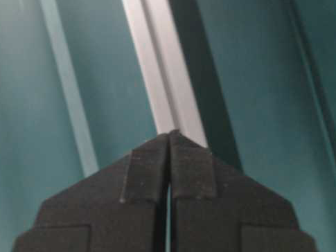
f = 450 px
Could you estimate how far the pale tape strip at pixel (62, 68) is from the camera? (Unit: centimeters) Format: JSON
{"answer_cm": 36.3}

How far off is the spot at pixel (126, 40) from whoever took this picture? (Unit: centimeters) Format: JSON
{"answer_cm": 36.1}

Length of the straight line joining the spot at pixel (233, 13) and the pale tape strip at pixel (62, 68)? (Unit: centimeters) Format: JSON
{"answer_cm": 14.3}

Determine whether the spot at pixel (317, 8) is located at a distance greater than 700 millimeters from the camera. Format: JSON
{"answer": false}

